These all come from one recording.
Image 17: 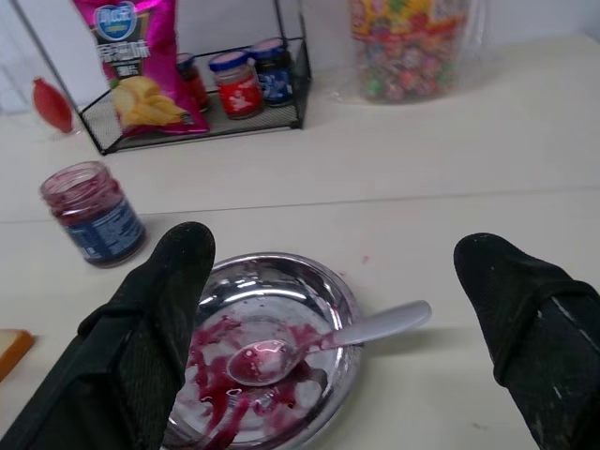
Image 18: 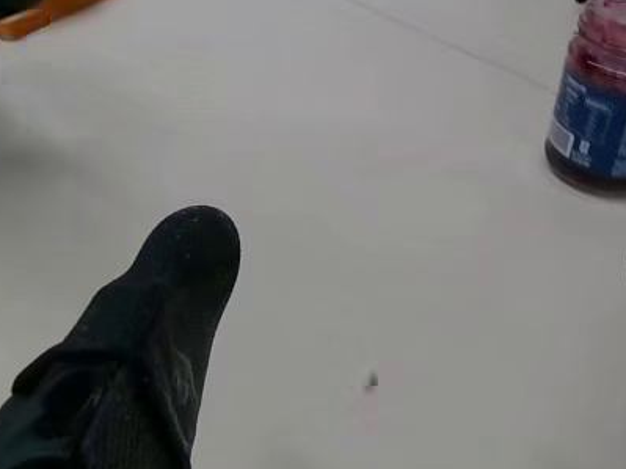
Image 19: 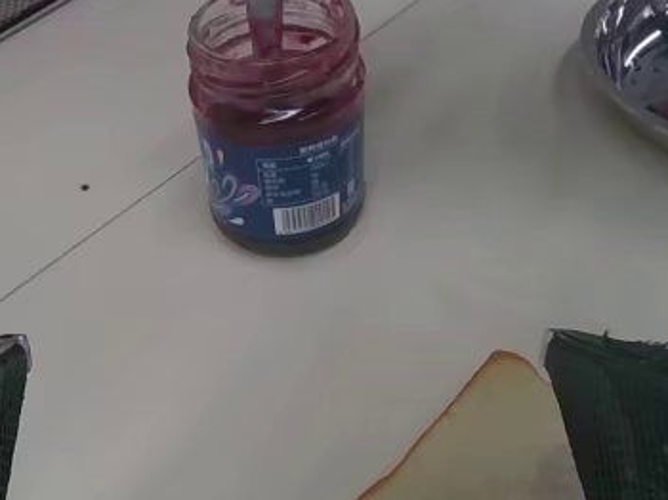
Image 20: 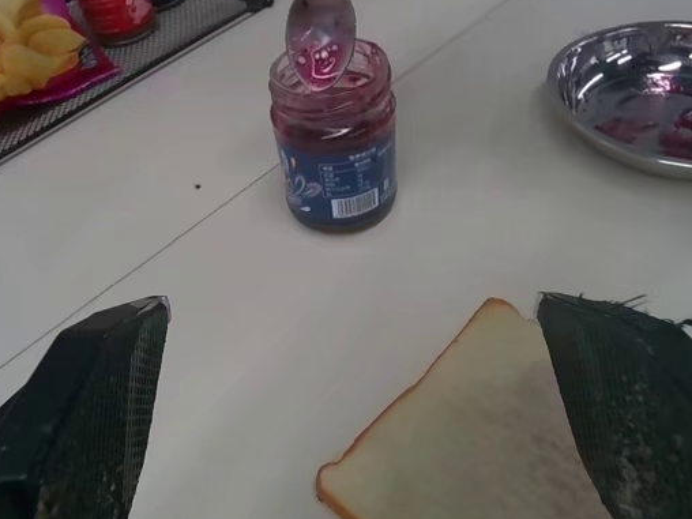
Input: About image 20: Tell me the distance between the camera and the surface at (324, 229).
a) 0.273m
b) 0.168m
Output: a
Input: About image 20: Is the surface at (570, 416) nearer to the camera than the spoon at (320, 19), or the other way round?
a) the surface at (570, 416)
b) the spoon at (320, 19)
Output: a
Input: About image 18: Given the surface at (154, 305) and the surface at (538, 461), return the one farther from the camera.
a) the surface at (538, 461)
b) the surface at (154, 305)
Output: a
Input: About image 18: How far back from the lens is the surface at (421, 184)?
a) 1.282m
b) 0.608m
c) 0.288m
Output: c
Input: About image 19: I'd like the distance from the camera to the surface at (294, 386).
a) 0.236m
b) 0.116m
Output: a
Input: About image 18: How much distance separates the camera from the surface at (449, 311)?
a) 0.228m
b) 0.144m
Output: a
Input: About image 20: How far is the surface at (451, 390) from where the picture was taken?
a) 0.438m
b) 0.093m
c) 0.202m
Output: c
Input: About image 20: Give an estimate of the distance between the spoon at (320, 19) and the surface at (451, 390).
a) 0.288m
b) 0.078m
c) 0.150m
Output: c
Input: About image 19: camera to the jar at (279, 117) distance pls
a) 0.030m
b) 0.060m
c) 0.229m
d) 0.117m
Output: c
